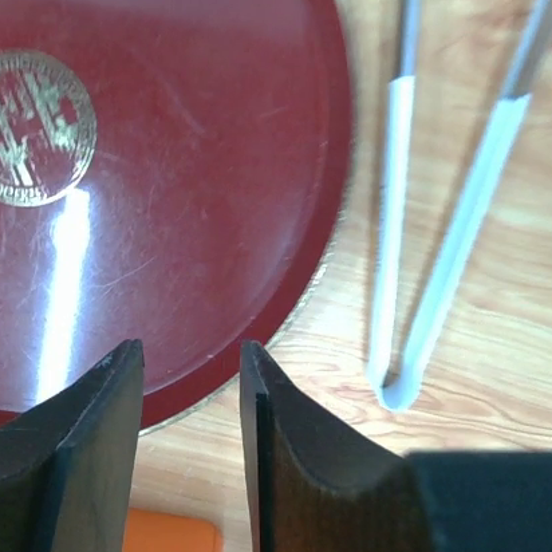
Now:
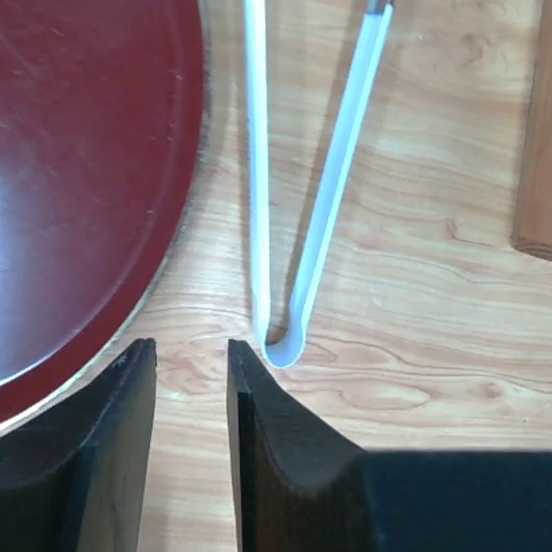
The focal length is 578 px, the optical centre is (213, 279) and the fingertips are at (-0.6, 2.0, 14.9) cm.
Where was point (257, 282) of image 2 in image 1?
[377, 329]
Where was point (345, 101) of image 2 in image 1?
[472, 174]
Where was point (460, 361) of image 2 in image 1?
out of view
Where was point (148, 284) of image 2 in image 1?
[282, 322]
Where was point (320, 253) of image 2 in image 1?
[440, 309]
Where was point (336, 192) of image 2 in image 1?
[459, 255]
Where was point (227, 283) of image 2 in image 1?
[347, 327]
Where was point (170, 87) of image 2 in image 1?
[316, 151]
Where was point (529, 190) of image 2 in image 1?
out of view
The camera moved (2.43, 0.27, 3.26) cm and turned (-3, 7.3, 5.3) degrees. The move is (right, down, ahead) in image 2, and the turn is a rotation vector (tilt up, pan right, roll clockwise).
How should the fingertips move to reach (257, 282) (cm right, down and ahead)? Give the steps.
In image 1: (377, 329)
Lens distortion: small
With the camera's turn undone = (377, 329) rotated by (3, -7.3, -5.3) degrees = (302, 286)
Disparity in x = 302 - 257 = 45 px
Pixels from centre = 302 - 213 = 89 px
Depth = (focal length * move right - pixels from centre * move ahead) / disparity = (578 * 2.43 - 89 * 3.26) / 45 = (1404.54 - 290.14) / 45 = 1114.4 / 45 = 24.8 cm
Right of the camera = (x - centre x) * depth / focal length = (257 - 213) * 24.8 / 578 = 1.9 cm
Down from the camera = (y - centre y) * depth / focal length = (282 - 279) * 24.8 / 578 = 0.1 cm
Offset = (right, down, depth) - fingertips = (1.9, 0.1, 24.8) - (-0.6, 2.0, 14.9) = (2.5, -1.9, 9.9) cm
Between the fingers? no
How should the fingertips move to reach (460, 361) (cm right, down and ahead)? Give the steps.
In image 1: out of view, so can't triangulate
Depth: about 27.2 cm
Right of the camera = (x - centre x) * depth / focal length = (460 - 213) * 27.2 / 578 = 11.6 cm
Down from the camera = (y - centre y) * depth / focal length = (361 - 279) * 27.2 / 578 = 3.9 cm
Offset = (right, down, depth) - fingertips = (11.6, 3.9, 27.2) - (-0.6, 2.0, 14.9) = (12.2, 1.9, 12.3) cm
Between the fingers? no
